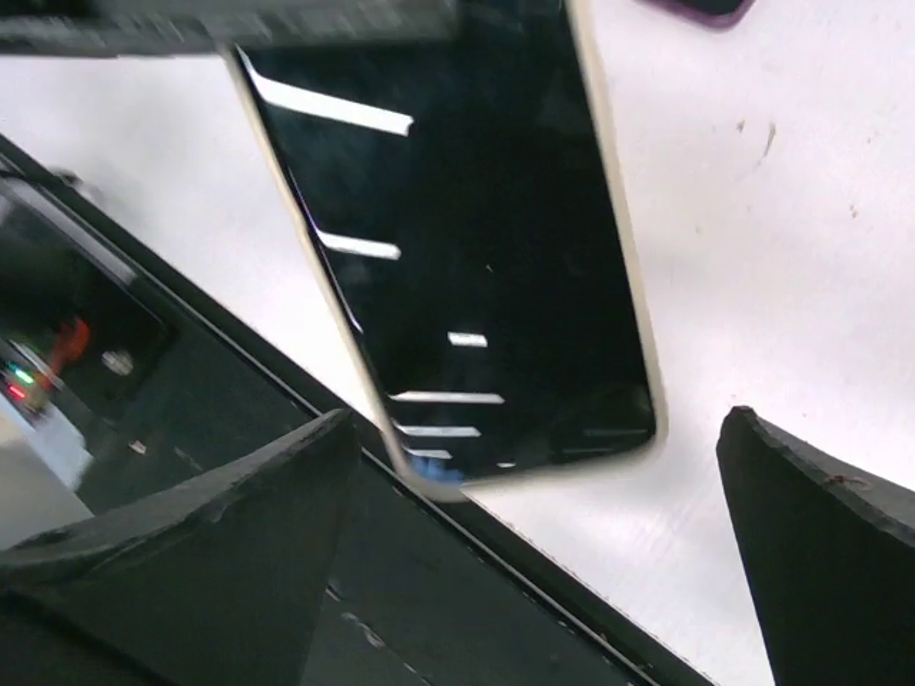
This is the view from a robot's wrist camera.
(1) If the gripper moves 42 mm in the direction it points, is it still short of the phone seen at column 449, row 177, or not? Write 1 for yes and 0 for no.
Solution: 0
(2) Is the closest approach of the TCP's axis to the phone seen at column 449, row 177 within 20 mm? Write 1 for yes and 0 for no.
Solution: 0
